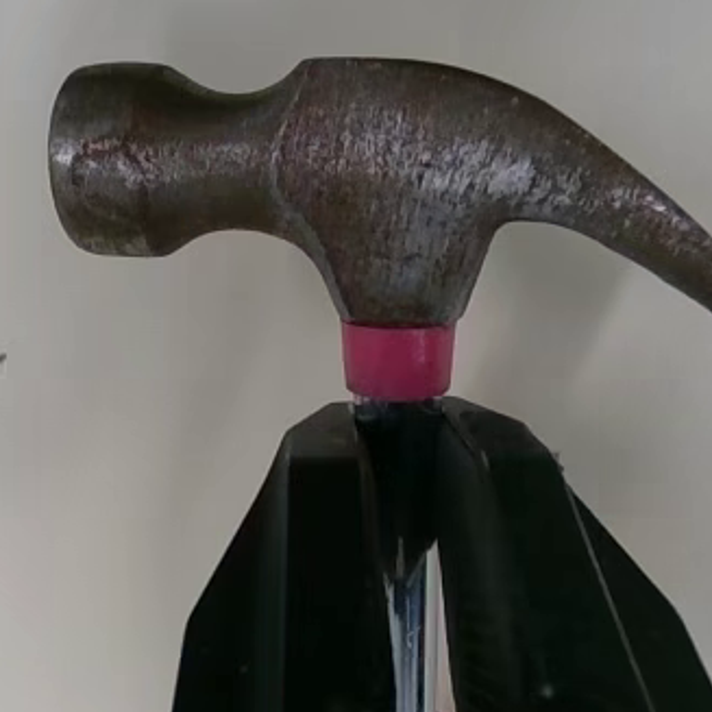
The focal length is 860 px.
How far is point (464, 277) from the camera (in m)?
0.089
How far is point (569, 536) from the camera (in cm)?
7.0
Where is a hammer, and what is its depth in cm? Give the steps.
Pixel: (386, 192)
Edges: (420, 62), (429, 397)
Apparent size = sqrt((429 - 420)^2 + (397 - 62)^2) = 335 px
Actual size ≈ 3.4 cm
Distance from the camera = focal length * actual size / apparent size = 860 * 3.4 / 335 = 8.7 cm
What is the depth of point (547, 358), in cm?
12.7
